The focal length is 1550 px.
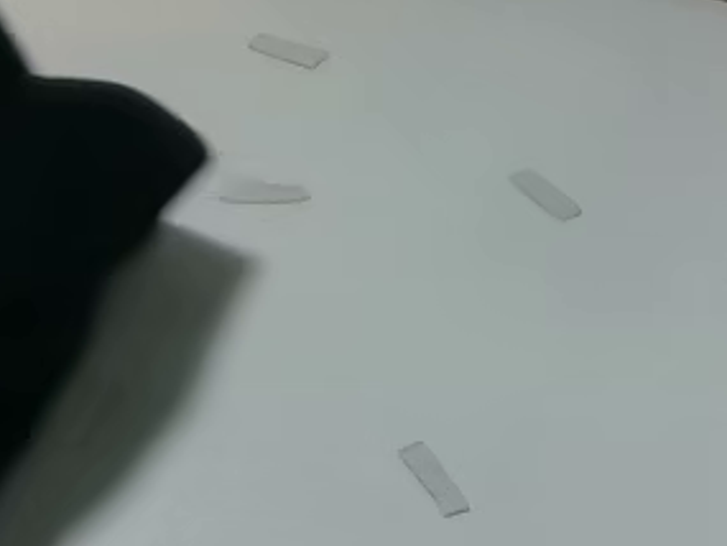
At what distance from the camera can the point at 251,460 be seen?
48.9cm

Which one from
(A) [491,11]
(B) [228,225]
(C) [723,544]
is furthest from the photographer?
(A) [491,11]

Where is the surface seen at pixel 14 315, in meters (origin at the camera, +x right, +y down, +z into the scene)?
(-0.106, 0.013, 0.475)

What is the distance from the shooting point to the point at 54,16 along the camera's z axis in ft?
2.17

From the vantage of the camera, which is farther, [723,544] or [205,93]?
[205,93]

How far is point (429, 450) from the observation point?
1.630 feet

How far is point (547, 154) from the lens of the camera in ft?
2.01

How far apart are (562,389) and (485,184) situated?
10.8 centimetres

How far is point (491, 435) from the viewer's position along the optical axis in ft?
1.65

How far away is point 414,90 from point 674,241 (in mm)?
128

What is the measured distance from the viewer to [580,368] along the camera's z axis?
20.79 inches

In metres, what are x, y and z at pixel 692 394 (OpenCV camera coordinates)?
(0.111, 0.041, 0.522)

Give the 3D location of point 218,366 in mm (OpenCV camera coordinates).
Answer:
(-49, 31, 518)

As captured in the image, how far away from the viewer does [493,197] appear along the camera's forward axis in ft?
1.94

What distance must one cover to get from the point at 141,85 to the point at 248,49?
5.0 cm

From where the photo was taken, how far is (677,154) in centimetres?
61.9

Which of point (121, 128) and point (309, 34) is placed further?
point (309, 34)

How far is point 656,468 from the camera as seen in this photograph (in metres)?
0.50

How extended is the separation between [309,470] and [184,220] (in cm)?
12.7

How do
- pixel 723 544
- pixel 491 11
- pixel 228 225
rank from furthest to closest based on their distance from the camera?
pixel 491 11
pixel 228 225
pixel 723 544

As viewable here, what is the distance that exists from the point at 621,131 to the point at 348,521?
0.23 m

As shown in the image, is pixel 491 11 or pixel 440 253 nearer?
pixel 440 253

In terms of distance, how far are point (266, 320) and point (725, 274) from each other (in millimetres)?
170
